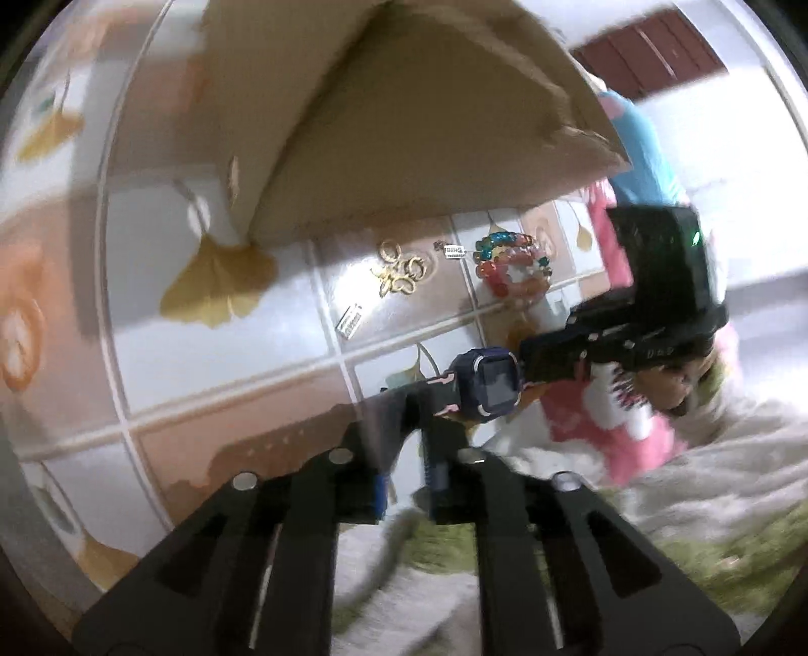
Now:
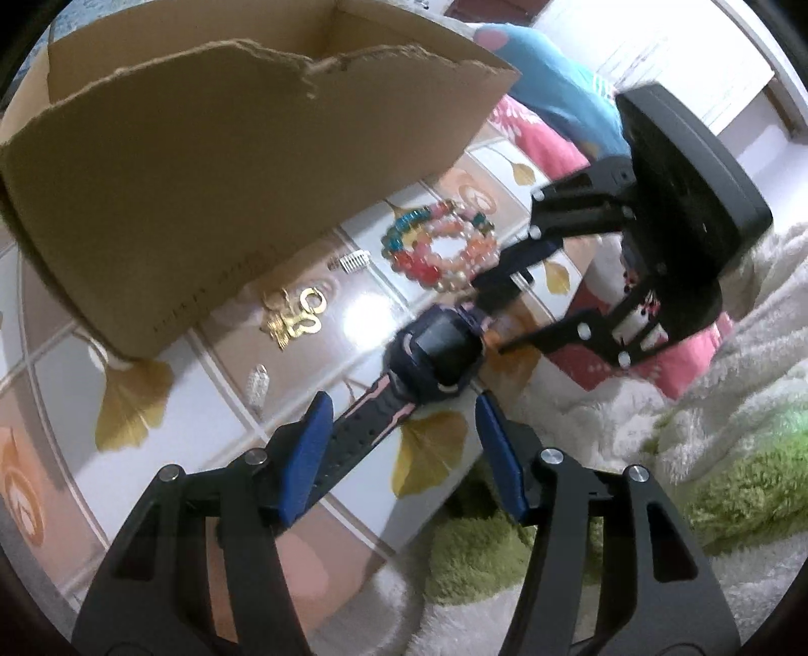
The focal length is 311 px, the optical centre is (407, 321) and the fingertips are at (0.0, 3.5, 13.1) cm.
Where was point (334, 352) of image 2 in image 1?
[418, 318]
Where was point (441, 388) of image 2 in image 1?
[480, 409]
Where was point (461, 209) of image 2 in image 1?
[535, 248]
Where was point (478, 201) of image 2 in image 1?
[546, 245]
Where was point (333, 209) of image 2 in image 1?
[459, 201]
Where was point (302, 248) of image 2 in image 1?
[421, 219]
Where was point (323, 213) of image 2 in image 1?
[453, 200]
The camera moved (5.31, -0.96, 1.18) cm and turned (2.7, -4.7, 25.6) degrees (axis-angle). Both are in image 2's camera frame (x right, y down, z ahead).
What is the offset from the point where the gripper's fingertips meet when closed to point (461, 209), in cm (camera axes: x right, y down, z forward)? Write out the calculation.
Match in image 1: (535, 248)
Lens distortion: small
With the camera's turn undone = (535, 248) rotated by (-2.7, 4.7, -25.6) degrees = (521, 206)
Shift in x = 521 - 461 = 60 px
Pixels from centre = 521 - 407 = 114 px
Depth = (focal length × move right - pixels from centre × move ahead) / shift = (311 × 5.31 - 114 × 1.18) / 60 = (1651.41 - 134.52) / 60 = 1516.89 / 60 = 25.3 cm
Right of the camera ≈ 4.7 cm
Down from the camera ≈ -9.7 cm
From the fingertips = (right, down, depth) - fingertips = (4.7, -9.7, 25.3) - (0.0, 3.5, 13.1) = (4.7, -13.2, 12.2) cm
Between the fingers? no
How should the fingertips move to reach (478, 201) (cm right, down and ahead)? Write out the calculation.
Match in image 1: (546, 245)
Lens distortion: too large to triangulate
Depth by eye ≈ 26.6 cm
Right of the camera ≈ 6.5 cm
Down from the camera ≈ -11.1 cm
From the fingertips = (right, down, depth) - fingertips = (6.5, -11.1, 26.6) - (0.0, 3.5, 13.1) = (6.5, -14.6, 13.5) cm
Between the fingers? no
